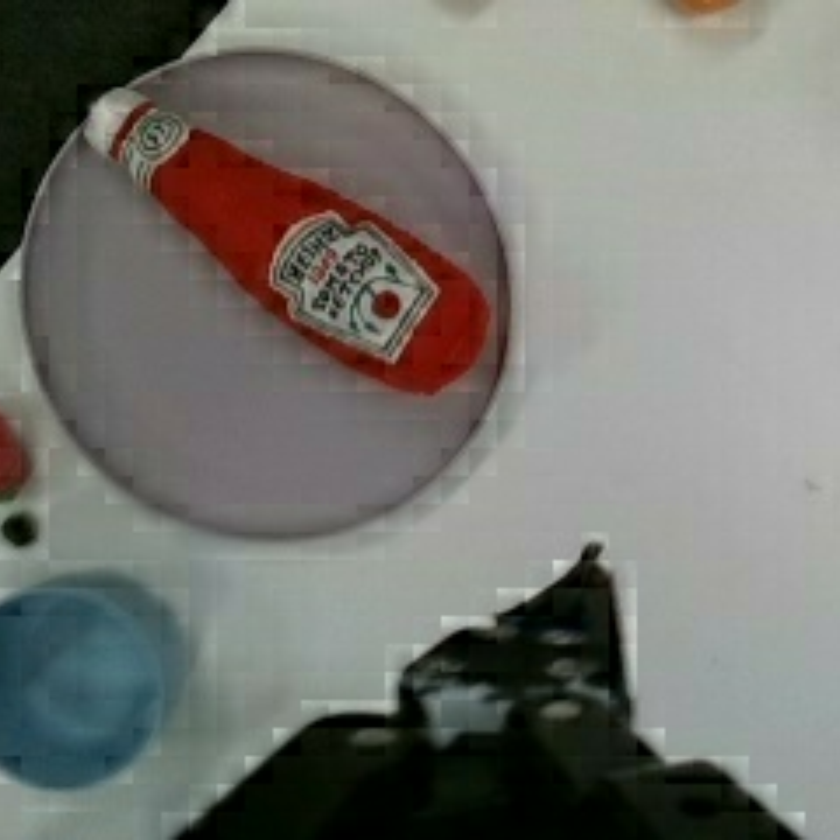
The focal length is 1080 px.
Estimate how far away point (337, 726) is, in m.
0.11
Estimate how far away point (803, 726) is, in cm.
57.8
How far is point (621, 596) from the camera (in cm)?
57.7
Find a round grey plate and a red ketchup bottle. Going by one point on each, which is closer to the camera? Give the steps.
Round grey plate: at (341, 453), depth ≈ 56.8 cm
Red ketchup bottle: at (376, 299), depth ≈ 50.8 cm
Comparison: 50.8 < 56.8
Closer: red ketchup bottle
